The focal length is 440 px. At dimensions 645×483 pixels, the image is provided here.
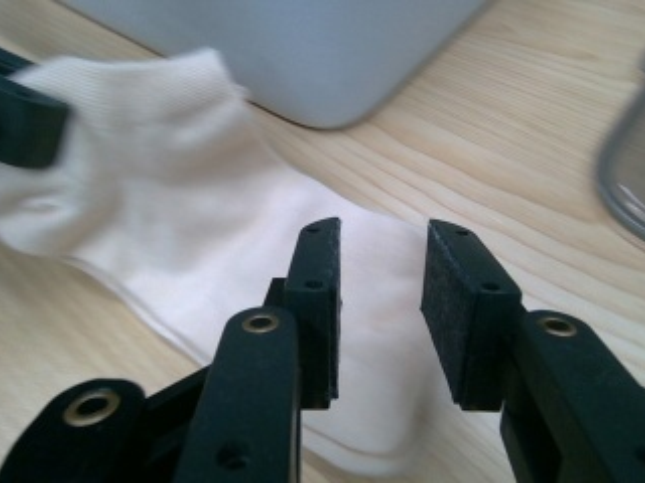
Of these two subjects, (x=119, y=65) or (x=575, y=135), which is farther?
(x=575, y=135)

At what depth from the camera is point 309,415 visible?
13.1cm

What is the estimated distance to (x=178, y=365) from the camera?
153mm

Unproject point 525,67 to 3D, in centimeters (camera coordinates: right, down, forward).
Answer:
(10.7, -9.2, 22.5)

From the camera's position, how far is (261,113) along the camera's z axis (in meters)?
0.223

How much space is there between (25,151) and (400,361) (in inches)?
5.02

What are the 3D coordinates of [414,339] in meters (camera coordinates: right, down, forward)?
(0.030, 0.032, 0.141)

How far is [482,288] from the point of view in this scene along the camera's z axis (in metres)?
0.072

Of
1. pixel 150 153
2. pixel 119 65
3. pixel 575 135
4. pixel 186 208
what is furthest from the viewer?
pixel 575 135

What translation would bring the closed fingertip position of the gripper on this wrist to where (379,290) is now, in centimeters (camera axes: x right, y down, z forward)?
(0.5, 1.1, 4.3)

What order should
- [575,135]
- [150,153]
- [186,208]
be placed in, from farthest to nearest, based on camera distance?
[575,135], [186,208], [150,153]

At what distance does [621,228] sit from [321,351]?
15.2cm

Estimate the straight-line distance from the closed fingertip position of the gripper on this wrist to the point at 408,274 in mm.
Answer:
51

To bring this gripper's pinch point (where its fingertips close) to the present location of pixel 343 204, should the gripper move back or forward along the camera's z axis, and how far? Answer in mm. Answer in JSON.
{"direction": "forward", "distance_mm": 69}

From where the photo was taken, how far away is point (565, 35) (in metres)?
0.237

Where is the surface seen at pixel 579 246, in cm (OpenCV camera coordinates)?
(10.0, 0.2, 16.4)

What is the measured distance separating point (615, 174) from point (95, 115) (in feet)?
0.639

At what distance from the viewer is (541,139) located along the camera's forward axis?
19.6 cm

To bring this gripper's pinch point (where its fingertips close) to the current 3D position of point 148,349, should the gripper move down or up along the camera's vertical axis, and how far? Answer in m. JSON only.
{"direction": "down", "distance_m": 0.032}

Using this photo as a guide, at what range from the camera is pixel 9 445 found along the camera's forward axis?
146 mm

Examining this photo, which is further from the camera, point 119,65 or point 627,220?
point 627,220

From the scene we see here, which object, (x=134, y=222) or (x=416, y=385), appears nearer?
(x=416, y=385)

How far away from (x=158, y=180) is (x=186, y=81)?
0.130 ft

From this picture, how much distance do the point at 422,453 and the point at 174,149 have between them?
12.4 cm

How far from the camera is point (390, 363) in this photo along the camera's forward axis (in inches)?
5.36

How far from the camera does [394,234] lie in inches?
6.66

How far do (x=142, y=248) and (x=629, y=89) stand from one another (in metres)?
0.237
